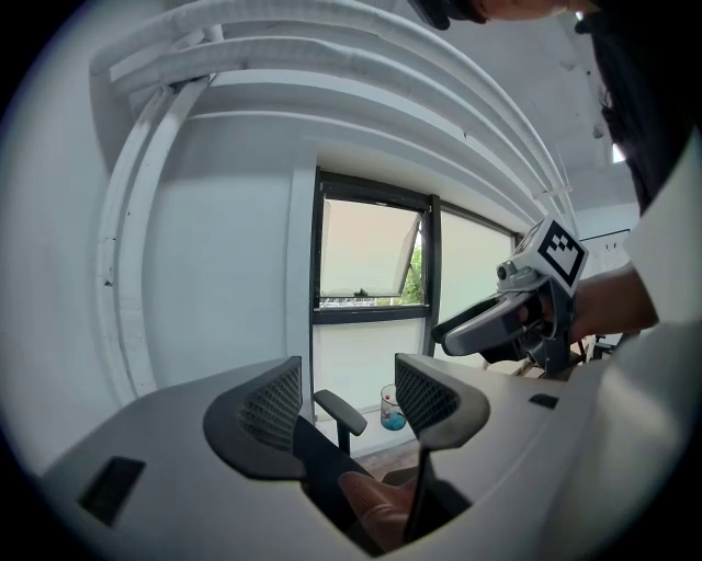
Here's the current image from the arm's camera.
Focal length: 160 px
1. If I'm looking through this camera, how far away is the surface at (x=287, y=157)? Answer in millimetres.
614 mm.
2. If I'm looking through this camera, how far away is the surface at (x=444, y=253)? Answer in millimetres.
1295 mm.
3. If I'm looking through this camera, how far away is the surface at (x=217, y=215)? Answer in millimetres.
547 mm.
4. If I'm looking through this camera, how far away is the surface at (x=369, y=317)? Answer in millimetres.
1060 mm.
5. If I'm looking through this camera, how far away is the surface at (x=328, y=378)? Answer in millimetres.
1044 mm.
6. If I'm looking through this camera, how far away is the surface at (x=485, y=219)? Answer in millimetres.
1411 mm.
